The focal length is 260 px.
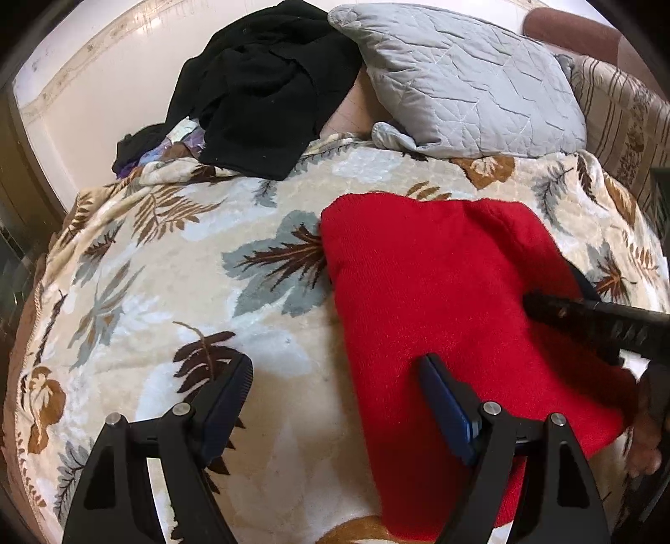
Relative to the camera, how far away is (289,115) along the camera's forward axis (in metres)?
0.337

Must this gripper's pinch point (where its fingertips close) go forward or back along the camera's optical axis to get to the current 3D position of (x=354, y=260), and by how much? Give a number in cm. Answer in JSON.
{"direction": "forward", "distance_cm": 3.8}

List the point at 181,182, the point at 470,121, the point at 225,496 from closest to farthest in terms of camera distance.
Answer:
the point at 225,496 → the point at 470,121 → the point at 181,182

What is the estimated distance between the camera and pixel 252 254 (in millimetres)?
246

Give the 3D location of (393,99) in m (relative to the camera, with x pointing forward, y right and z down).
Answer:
(0.310, 0.091, -0.292)

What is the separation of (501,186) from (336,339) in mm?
311

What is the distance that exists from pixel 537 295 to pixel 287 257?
0.686 ft

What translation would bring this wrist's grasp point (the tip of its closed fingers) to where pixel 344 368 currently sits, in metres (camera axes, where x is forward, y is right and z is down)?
(0.039, 0.007, 0.020)

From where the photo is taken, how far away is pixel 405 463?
9.2cm

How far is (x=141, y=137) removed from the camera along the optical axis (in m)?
0.490

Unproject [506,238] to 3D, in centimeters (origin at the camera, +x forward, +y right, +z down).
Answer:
(16.0, 13.0, -3.8)

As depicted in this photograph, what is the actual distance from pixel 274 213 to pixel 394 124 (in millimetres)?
249

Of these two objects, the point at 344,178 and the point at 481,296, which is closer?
the point at 481,296

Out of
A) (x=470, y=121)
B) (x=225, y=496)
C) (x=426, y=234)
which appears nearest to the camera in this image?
(x=225, y=496)

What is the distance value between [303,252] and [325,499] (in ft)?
0.671

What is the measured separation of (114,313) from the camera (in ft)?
0.664

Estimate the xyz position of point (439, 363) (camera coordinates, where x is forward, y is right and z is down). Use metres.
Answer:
(0.098, 0.044, 0.031)

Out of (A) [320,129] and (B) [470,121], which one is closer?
(B) [470,121]

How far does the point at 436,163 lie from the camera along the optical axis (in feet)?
1.024

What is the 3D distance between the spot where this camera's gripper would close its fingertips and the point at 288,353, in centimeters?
6.0

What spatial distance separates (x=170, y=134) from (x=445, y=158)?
58.3 centimetres

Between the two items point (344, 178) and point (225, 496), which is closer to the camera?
point (225, 496)

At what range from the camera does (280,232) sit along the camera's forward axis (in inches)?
10.31

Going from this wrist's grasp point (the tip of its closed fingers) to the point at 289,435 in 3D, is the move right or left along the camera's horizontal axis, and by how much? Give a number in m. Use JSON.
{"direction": "left", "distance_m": 0.029}

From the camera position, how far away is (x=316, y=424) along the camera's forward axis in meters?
0.148

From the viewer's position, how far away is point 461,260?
15.9 centimetres

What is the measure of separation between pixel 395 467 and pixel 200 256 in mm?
257
